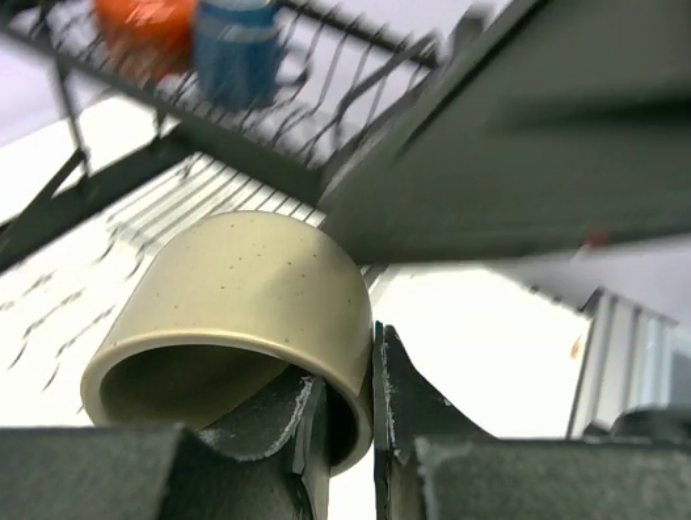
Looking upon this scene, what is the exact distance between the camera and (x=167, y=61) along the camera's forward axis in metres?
0.40

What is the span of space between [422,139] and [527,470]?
0.212 feet

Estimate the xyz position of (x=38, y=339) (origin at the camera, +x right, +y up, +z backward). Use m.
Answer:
(-0.254, -0.066, -0.437)

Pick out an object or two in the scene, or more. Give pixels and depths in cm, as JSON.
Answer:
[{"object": "orange cup", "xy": [144, 7], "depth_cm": 37.9}, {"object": "blue cup", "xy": [236, 40], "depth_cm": 35.7}, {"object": "beige cup", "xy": [236, 315], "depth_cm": 9.6}]

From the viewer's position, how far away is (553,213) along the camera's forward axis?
3.32 inches

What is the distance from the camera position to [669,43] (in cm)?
8.5

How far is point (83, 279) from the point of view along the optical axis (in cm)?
48.8

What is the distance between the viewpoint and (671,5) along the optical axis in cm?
8.5

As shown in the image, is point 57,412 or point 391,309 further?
point 391,309

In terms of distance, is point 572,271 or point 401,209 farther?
point 572,271

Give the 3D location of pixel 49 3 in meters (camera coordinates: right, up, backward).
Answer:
(-0.214, 0.185, -0.390)

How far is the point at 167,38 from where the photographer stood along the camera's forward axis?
1.268 ft

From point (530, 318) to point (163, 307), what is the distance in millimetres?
526

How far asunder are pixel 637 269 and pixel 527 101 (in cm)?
57.3

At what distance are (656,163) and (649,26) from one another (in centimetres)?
2.4

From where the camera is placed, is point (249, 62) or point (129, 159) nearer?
point (249, 62)

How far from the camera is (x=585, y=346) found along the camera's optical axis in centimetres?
54.5

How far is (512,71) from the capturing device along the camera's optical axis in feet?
0.28
